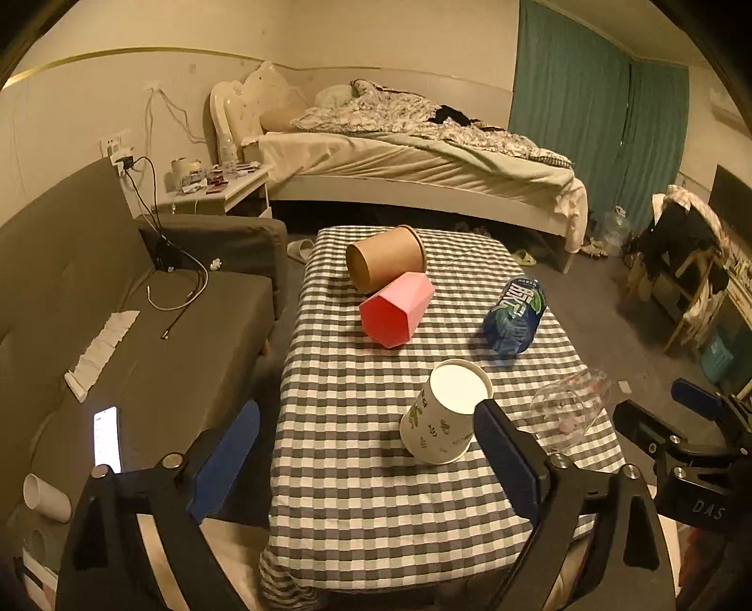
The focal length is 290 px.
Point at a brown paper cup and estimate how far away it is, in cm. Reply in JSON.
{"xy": [377, 259], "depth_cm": 36.4}
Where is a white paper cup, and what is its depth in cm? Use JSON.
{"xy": [437, 427], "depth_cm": 21.0}
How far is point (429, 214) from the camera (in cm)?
155.9
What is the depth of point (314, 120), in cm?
128.5
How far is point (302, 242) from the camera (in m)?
1.442
